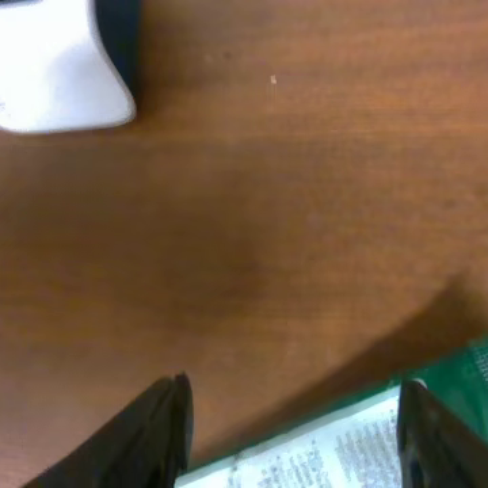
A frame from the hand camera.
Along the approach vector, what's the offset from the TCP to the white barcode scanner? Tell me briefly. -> Around 14.0 centimetres to go.
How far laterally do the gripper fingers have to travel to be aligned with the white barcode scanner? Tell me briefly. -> 11.4 centimetres left, roughly.
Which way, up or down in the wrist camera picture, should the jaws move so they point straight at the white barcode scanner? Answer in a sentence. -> That's a move up.
